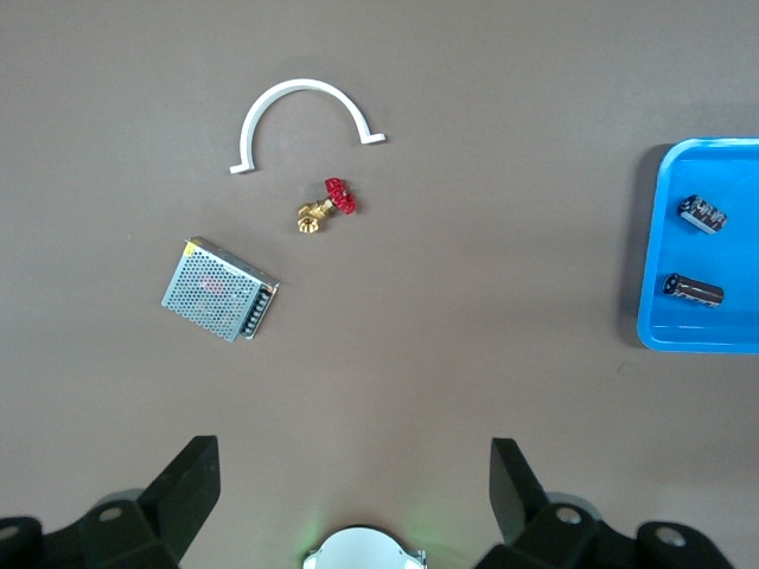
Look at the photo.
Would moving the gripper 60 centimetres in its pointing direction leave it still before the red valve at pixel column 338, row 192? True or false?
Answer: False.
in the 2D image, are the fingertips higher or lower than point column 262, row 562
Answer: Higher.
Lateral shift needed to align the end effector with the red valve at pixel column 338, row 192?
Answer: 0.045 metres to the left.
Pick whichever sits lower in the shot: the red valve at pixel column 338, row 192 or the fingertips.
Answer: The fingertips.
